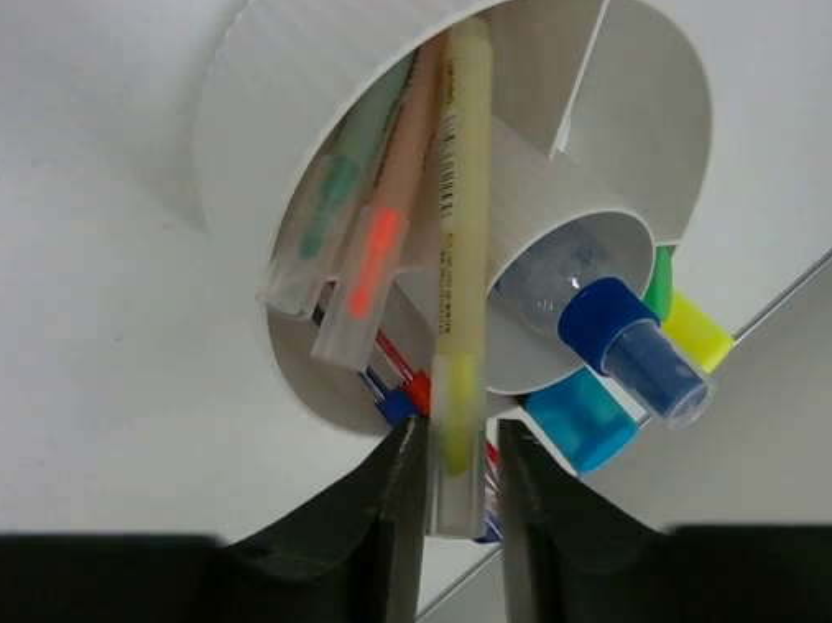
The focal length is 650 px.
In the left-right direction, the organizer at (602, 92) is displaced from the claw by 4.7 cm right.
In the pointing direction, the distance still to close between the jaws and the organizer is 12.3 cm.
